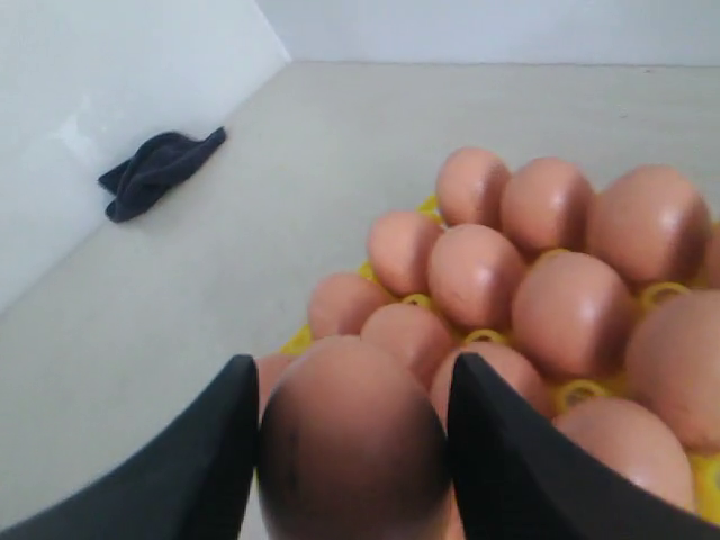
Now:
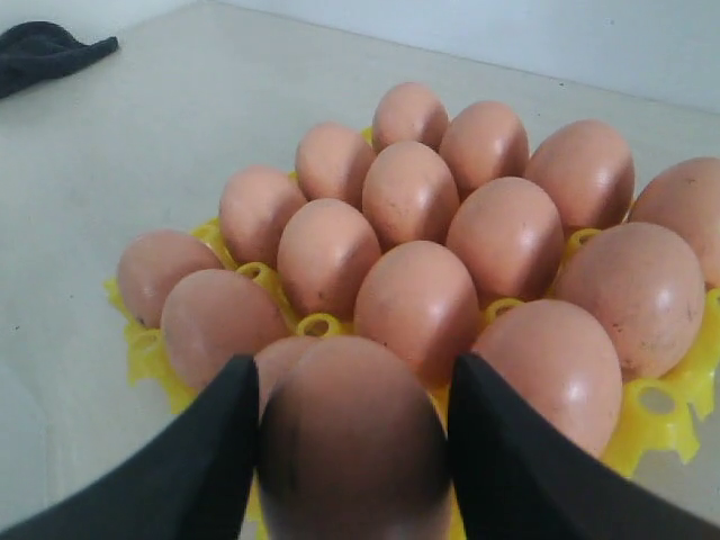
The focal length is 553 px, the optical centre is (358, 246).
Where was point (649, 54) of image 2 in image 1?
out of view
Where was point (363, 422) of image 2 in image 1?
moved
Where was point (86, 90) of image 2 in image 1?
[207, 187]
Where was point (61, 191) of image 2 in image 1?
[200, 294]
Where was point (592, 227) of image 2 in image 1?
[665, 280]
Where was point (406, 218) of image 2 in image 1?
[470, 305]
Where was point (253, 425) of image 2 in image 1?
on the gripper
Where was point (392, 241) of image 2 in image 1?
[465, 324]
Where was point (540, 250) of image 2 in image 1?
[606, 325]
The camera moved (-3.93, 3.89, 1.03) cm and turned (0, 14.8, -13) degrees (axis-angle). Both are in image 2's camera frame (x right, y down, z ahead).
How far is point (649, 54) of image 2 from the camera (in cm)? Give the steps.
In image 1: out of view, so can't triangulate
Estimated depth: about 36.9 cm
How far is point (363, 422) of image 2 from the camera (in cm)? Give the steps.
In image 1: it moved, so can't triangulate
Estimated depth: about 9.8 cm
